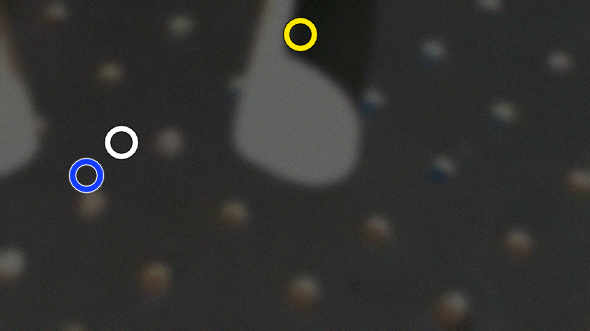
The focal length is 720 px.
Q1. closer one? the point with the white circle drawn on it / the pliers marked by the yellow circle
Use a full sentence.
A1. When the point with the white circle drawn on it and the pliers marked by the yellow circle are compared by distance to the camera, the closer is the pliers marked by the yellow circle.

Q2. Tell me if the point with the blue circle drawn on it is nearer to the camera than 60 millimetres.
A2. No

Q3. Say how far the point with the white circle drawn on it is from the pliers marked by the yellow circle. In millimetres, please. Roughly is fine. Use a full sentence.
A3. The point with the white circle drawn on it and the pliers marked by the yellow circle sit about 79 millimetres from each other.

